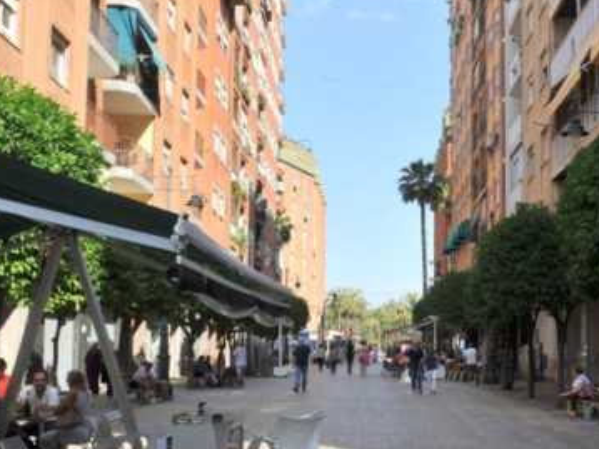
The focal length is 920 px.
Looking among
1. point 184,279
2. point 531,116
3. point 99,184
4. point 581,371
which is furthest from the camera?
point 531,116

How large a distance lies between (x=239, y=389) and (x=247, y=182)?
27565 millimetres

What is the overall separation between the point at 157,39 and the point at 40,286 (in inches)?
1100

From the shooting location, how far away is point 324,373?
54025 mm

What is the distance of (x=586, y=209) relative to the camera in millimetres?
14415

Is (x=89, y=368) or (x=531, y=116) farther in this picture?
(x=531, y=116)

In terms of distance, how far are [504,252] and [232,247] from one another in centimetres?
2884

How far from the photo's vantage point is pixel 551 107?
33985 millimetres

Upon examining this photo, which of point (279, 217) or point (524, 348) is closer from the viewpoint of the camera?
point (524, 348)

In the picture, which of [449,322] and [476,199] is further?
[476,199]

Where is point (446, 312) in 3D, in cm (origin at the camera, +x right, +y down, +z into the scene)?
(764, 461, 4711)

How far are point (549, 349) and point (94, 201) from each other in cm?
3469

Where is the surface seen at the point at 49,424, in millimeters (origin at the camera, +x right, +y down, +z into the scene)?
(-3109, 2533, 12015)

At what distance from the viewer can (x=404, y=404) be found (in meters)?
24.9

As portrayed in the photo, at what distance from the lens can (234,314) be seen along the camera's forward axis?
9.85 meters

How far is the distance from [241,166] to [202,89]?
40.6 ft

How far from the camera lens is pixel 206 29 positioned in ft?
149

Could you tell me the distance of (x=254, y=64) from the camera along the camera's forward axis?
205 feet

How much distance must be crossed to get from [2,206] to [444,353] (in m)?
58.9

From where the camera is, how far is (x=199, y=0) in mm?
43261

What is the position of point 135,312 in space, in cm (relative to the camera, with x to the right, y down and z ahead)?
(-452, 251, 2660)

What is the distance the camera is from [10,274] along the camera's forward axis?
44.8 feet

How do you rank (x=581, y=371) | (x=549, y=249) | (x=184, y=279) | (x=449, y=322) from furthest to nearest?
(x=449, y=322), (x=549, y=249), (x=581, y=371), (x=184, y=279)
